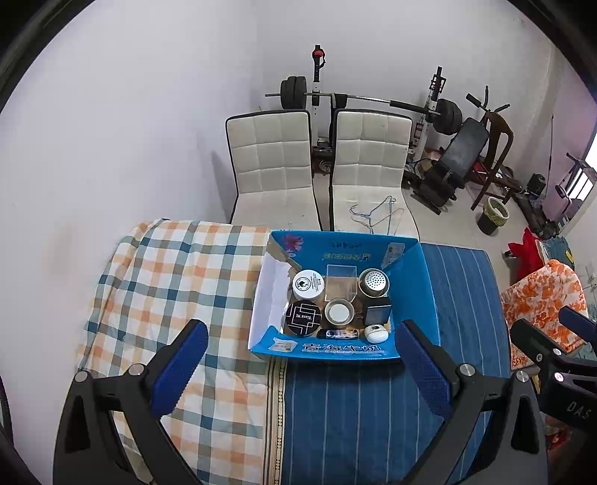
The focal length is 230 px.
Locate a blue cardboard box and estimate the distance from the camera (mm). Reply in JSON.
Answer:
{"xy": [414, 276], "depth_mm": 408}

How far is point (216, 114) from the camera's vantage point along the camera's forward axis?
37.03 inches

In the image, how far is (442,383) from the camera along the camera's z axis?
0.065 m

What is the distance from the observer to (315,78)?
4.158ft

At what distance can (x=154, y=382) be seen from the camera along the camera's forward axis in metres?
0.063

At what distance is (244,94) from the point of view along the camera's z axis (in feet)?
3.929

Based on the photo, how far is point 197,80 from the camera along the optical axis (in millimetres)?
700

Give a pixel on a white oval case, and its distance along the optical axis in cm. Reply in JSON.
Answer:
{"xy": [375, 333], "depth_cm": 38.0}

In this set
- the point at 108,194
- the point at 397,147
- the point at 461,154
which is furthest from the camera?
the point at 461,154

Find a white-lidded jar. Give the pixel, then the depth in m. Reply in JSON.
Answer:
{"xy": [308, 284], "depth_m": 0.437}

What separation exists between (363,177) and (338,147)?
20.7cm

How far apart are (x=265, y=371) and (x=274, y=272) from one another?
0.191 m

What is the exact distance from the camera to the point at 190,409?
0.331m

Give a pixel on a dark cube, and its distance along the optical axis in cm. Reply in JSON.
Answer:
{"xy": [378, 313], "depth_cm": 39.8}

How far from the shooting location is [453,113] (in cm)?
113.3

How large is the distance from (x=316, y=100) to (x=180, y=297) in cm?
157.2

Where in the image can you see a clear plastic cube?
(340,278)

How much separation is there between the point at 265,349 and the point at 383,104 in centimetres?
189.1

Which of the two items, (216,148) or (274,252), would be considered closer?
(274,252)

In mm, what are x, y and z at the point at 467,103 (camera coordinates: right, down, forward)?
(1501, -1345, 1283)

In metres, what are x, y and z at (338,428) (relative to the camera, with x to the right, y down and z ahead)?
(0.073, 0.319, 0.327)

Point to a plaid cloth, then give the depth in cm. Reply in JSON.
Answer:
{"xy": [168, 284], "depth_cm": 48.2}

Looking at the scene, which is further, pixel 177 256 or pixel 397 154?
pixel 397 154
